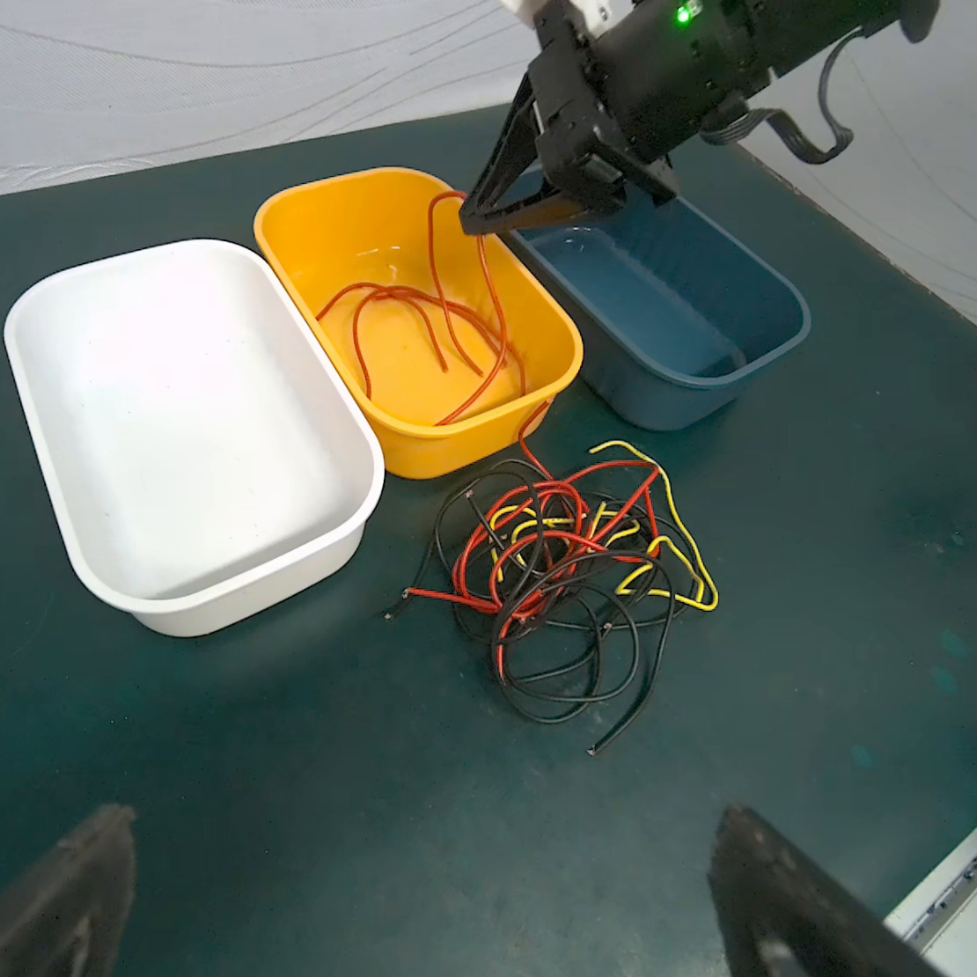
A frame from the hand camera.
[request] What is the fingertip distance to the white tray at pixel column 209, row 452?
[reply] Distance is 343 mm.
